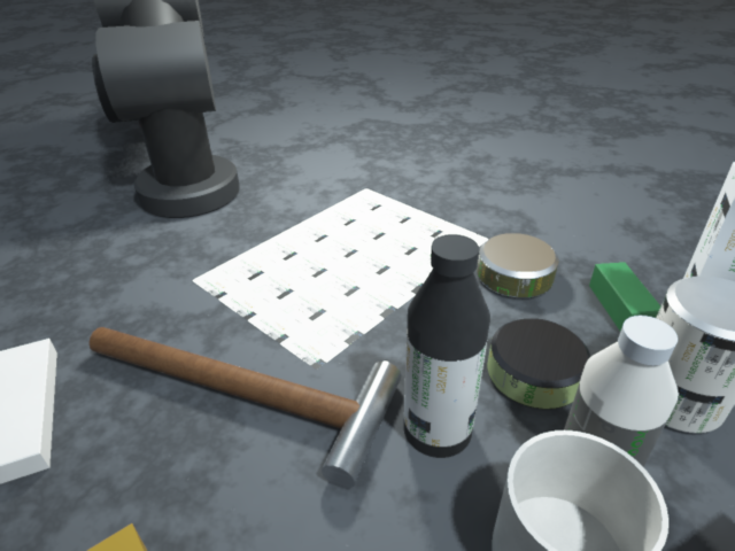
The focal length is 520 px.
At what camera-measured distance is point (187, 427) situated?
0.441 meters

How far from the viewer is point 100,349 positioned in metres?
0.497

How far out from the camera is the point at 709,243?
42.3 cm

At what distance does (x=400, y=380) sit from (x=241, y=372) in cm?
14.2

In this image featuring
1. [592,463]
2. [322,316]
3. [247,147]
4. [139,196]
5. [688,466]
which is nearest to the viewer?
[592,463]

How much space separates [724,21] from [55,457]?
2041 millimetres

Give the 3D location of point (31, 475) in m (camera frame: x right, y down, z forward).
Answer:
(-0.262, 0.156, 0.408)

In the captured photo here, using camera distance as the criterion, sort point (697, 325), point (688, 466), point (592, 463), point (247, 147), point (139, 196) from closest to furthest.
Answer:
1. point (592, 463)
2. point (697, 325)
3. point (688, 466)
4. point (139, 196)
5. point (247, 147)

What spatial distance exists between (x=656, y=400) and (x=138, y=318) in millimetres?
481

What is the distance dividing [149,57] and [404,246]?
1.234 feet

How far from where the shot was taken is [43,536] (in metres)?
0.369

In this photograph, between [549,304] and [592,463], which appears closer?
[592,463]

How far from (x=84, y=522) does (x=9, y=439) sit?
0.321 feet

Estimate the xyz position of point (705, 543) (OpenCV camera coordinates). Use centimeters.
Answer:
(23.0, 18.2, 35.6)

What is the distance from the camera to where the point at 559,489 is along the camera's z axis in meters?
0.373

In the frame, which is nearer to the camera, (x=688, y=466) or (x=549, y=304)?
(x=688, y=466)

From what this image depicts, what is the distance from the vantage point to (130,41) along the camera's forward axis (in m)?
0.615

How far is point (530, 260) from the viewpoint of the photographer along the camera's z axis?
565 millimetres

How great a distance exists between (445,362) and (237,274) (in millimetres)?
339

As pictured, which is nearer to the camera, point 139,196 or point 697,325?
point 697,325

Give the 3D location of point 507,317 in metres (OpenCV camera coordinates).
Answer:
(0.145, 0.044, 0.544)

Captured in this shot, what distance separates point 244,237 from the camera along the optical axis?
679 millimetres

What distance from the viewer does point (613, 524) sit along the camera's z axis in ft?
1.156
